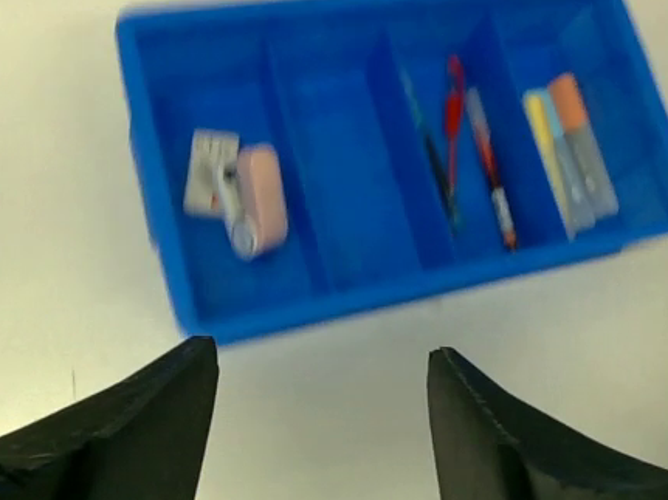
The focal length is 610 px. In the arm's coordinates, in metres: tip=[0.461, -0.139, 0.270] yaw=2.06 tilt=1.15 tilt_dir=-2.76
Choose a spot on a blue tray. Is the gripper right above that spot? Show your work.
Blue tray: pixel (312, 318)
Spot straight below the gripper: (239, 413)
Offset right in the image ≈ 0.031 m
Offset up in the image ≈ 0.048 m
Image right, in the arm's axes = (cos(yaw), sin(yaw)) = (cos(2.06), sin(2.06)) = (-0.470, 0.883)
Image up, in the arm's axes = (-sin(yaw), cos(yaw)) = (-0.883, -0.470)
Move = offset right * image right + offset up * image up = 0.031 * (-0.470, 0.883) + 0.048 * (-0.883, -0.470) = (-0.057, 0.005) m
Goal = tip + move = (0.461, -0.139) + (-0.057, 0.005) = (0.404, -0.134) m
Length of the move = sqrt((-0.057)^2 + 0.005^2) = 0.057 m
Lined up (within 0.02 m)? 0.057 >= 0.02, so no
